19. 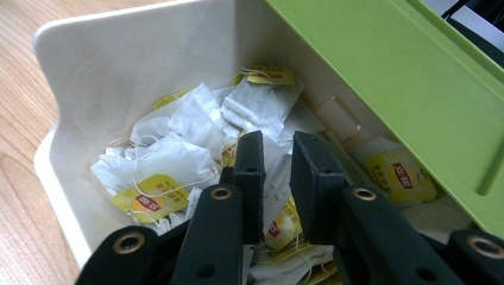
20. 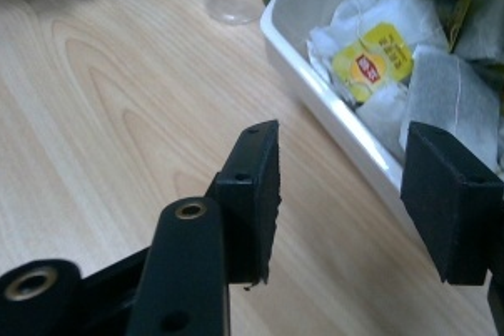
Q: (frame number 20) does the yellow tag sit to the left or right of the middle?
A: right
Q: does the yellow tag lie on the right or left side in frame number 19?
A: left
